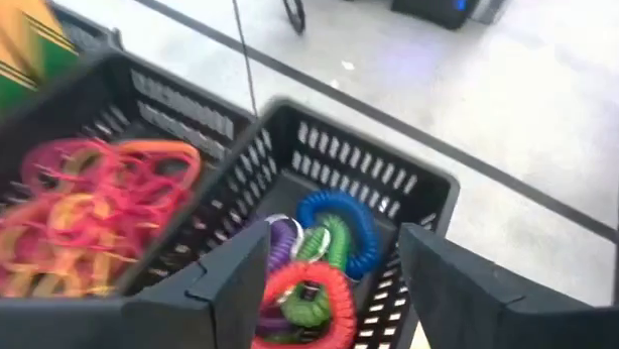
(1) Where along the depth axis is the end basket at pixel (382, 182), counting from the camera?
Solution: 19 cm
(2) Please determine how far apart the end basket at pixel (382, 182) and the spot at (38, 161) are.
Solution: 20 cm
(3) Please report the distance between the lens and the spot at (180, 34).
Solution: 174 cm
